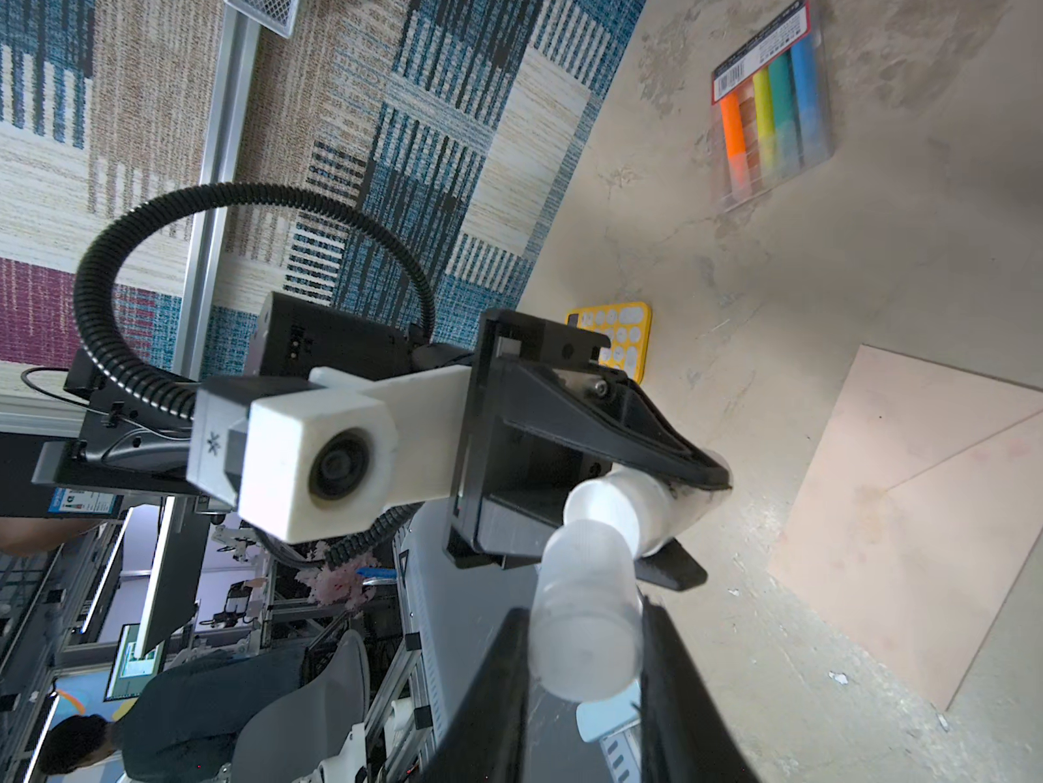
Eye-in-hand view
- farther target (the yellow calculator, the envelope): yellow calculator
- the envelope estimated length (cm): 16.1
